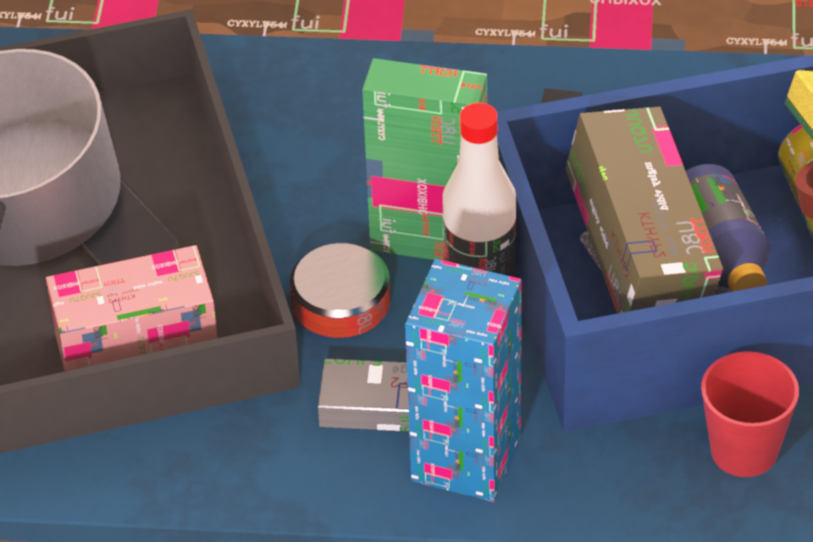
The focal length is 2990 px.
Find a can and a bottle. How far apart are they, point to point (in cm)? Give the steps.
Can: at (340, 290), depth ≈ 253.4 cm
Bottle: at (731, 227), depth ≈ 248.1 cm
Gap in the image plane ≈ 33.0 cm
Depth gap = 253.4 - 248.1 = 5.3 cm
Total distance = sqrt(gap in the image plane^2 + depth gap^2) = sqrt(33.0^2 + 5.3^2) = 33.4 cm
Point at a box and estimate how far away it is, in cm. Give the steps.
Pixel: (640, 210)
Opposite edges: (586, 225), (691, 188)
Apparent size = sqrt((691 - 586)^2 + (225 - 188)^2) = 111 px
Physical size ≈ 9.8 cm
Depth = focal length * physical size / apparent size = 2990 * 9.8 / 111 = 264.0 cm
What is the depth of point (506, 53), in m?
2.774
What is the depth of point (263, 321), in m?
2.556
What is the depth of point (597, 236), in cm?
250.8
